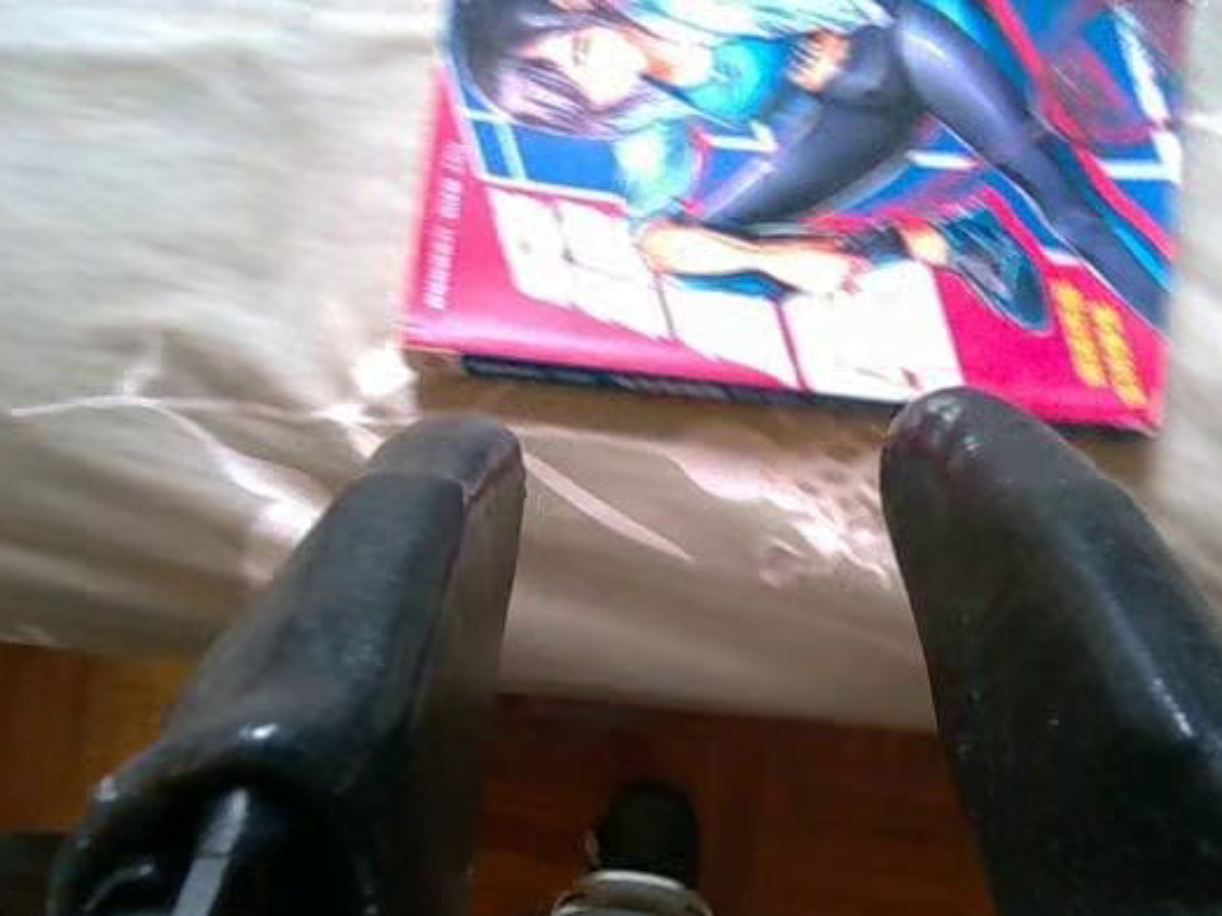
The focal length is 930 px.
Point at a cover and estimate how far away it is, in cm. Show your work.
Location: (849, 197)
Edges: (430, 159), (1171, 212)
Apparent size = √((1171 - 430)² + (212 - 159)²) = 743 px
True size ≈ 21.0 cm
Depth = focal length × true size / apparent size = 930 × 21.0 / 743 = 26.3 cm
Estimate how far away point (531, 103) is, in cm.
26.5
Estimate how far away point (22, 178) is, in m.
0.269
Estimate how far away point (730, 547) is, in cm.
26.2
